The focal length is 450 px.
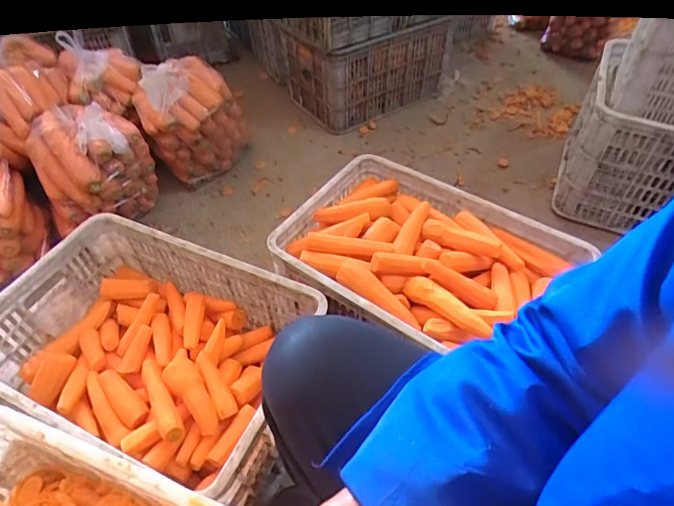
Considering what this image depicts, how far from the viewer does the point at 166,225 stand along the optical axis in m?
1.31

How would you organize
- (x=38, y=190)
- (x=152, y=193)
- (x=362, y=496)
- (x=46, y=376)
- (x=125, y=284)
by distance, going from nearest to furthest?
(x=362, y=496), (x=46, y=376), (x=125, y=284), (x=38, y=190), (x=152, y=193)

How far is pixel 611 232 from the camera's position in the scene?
3.931 ft

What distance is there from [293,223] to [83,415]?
0.50 metres

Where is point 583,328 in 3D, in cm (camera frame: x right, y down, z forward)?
(15.8, 4.9, 28.9)

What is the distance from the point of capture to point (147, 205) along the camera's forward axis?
129.4 cm

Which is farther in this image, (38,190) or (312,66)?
(312,66)

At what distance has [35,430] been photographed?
56.2 cm

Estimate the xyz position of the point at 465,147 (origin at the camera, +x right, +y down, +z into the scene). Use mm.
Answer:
(437, -358, 1540)

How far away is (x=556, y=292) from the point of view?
32.2 cm

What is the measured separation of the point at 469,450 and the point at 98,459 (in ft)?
1.49

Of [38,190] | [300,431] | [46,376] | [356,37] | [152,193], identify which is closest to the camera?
[300,431]

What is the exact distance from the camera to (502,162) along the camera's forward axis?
1450mm

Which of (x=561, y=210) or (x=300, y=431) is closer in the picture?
(x=300, y=431)

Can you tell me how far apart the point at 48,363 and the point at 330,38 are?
1400mm

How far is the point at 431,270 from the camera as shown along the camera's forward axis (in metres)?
0.76

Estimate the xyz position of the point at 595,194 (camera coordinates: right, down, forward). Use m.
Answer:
(0.655, -0.148, 1.146)

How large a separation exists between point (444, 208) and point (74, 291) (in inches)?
30.42

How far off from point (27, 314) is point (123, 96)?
769 millimetres

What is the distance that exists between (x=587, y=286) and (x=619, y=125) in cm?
89.3

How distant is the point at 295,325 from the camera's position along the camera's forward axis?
0.44 meters

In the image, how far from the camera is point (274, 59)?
199.9cm
